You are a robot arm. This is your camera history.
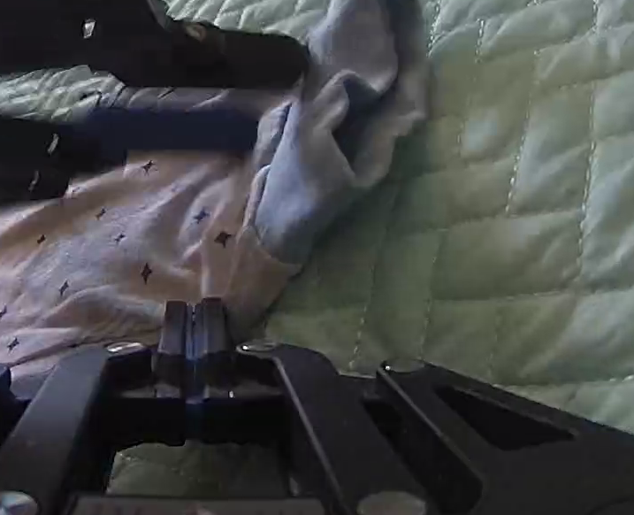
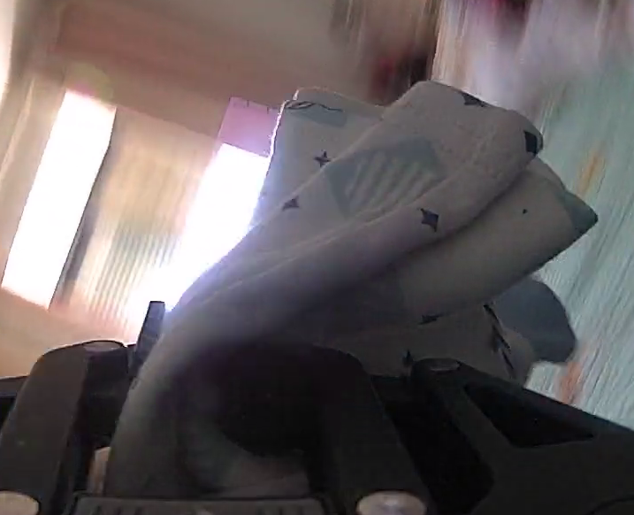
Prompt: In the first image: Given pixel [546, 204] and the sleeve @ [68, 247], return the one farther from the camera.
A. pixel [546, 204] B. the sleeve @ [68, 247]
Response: B

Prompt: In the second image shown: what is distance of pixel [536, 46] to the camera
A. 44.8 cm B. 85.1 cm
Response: B

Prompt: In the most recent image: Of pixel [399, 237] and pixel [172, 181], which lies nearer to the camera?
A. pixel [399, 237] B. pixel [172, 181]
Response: A

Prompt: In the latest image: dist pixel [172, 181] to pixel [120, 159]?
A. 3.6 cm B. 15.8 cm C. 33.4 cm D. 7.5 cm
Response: C

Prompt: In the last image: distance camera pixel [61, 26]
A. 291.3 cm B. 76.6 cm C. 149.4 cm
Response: A

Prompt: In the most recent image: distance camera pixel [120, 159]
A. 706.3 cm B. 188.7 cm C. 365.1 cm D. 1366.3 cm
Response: C

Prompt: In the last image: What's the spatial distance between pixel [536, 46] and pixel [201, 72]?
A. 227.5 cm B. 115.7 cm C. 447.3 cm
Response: A

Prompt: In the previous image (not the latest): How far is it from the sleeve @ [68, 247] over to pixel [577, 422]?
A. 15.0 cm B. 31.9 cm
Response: A

